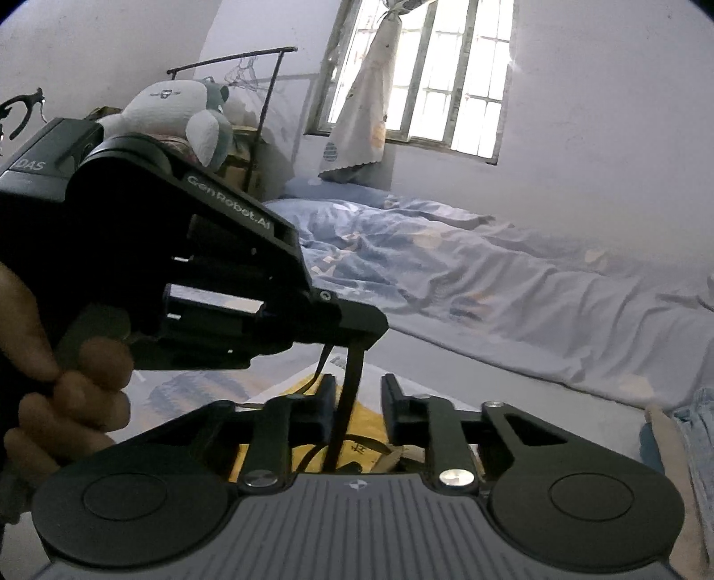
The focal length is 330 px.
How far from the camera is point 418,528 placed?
4.4 cm

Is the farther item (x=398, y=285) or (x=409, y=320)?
(x=398, y=285)

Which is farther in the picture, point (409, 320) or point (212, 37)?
point (212, 37)

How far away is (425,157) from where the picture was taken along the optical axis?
135.2cm

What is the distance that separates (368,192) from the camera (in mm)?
1370

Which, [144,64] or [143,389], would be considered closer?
[143,389]

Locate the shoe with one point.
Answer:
(401, 454)

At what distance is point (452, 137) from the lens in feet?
4.529

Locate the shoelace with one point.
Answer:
(348,401)

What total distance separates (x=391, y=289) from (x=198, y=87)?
1270mm

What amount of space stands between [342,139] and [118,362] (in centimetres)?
146.2

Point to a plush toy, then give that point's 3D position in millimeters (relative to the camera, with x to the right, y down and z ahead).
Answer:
[178, 111], at (-759, -814, 1104)

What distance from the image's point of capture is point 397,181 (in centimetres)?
140.7

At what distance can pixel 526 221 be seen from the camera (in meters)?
1.207

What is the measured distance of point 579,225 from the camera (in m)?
1.114

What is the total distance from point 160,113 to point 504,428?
1580mm

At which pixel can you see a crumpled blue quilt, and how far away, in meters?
(446, 267), 0.849 meters

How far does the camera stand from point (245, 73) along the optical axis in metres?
1.445

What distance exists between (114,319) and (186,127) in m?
1.417

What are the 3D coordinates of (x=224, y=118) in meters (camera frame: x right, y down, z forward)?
(-0.551, -0.768, 1.161)

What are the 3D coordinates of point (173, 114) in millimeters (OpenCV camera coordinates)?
(-777, -800, 1101)
